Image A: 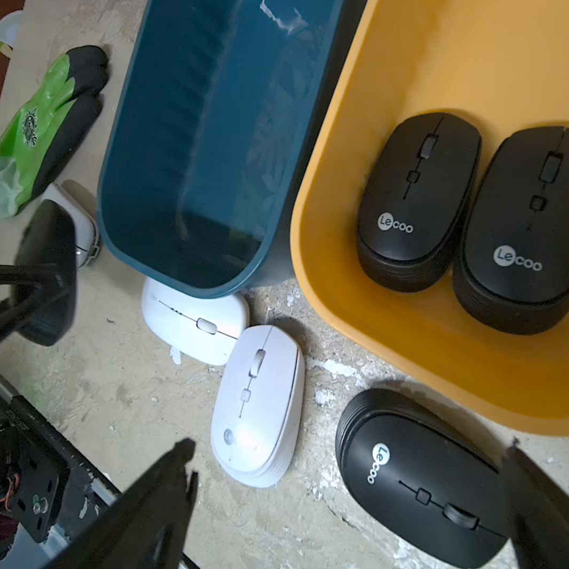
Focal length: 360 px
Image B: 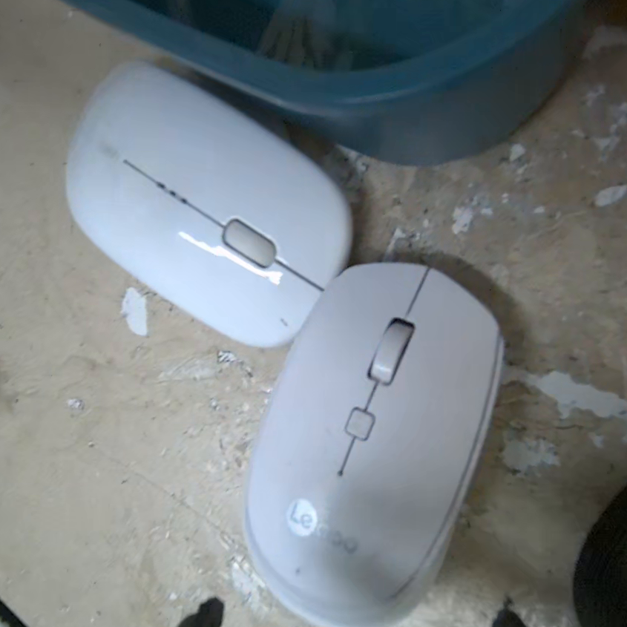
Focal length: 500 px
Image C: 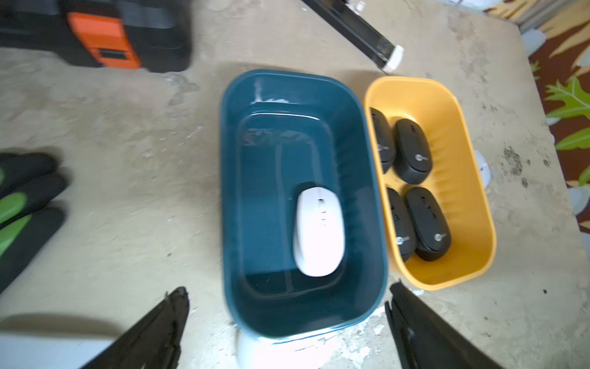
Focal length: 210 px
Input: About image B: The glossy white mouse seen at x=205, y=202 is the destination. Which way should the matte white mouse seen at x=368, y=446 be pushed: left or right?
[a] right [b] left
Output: [b] left
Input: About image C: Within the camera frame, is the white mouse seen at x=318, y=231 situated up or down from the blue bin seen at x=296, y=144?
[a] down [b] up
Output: [a] down
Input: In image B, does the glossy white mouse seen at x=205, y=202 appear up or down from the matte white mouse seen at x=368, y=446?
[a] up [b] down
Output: [a] up
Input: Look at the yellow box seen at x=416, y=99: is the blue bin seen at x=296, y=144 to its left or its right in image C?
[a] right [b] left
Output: [b] left
